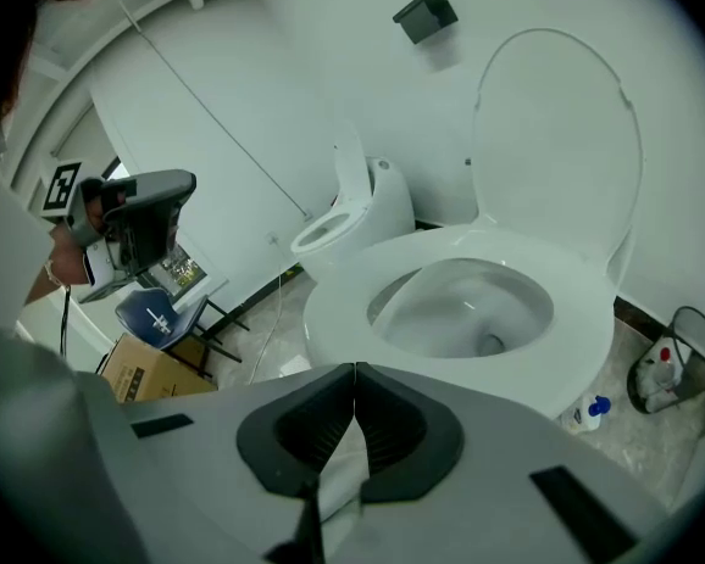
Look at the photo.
**Question:** Depth of pixel (261, 178) from the viewer?
a. 0.30 metres b. 0.58 metres c. 0.15 metres d. 1.14 metres
**Answer:** d

**Question:** What depth does the camera see pixel (194, 297) at?
a. 1.29 metres b. 0.87 metres
**Answer:** a

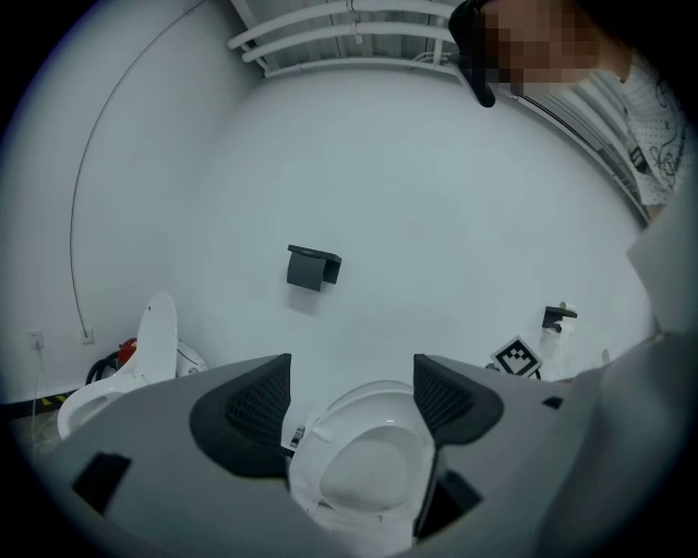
**Question:** Depth of the dark paper holder located at (313, 267) from the viewer?
a. 0.11 metres b. 1.12 metres c. 0.52 metres d. 0.24 metres
**Answer:** c

**Question:** What depth does the camera see pixel (370, 274) at?
a. 0.60 metres b. 1.22 metres
**Answer:** a

